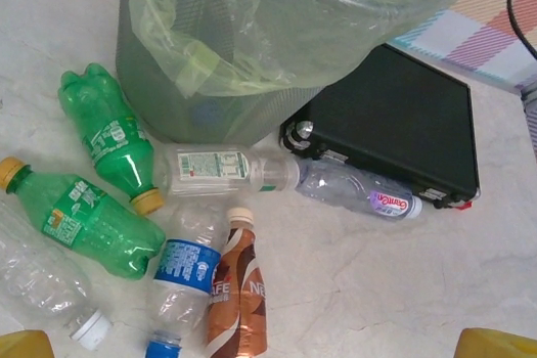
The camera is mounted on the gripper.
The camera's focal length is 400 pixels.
Which would a vertical shutter slit moving right-to-left across the frame expose first, the brown bottle at <236, 311> or the yellow-capped green bottle at <65, 208>? Return JSON. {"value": "the brown bottle"}
If the yellow-capped green bottle at <65, 208> shifted slightly right in the frame, would the horizontal distance between the yellow-capped green bottle at <65, 208> and the brown bottle at <236, 311> shrink? Return JSON. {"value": "yes"}
If rows were numbered upward starting from the bottom edge, which of the yellow-capped green bottle at <65, 208> or the brown bottle at <236, 311> would be in a higher-numbered row? Return JSON. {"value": "the yellow-capped green bottle"}
I want a half-size crop that includes the blue cap at <164, 354>. Which half do I discard, left or right? Return JSON. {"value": "right"}
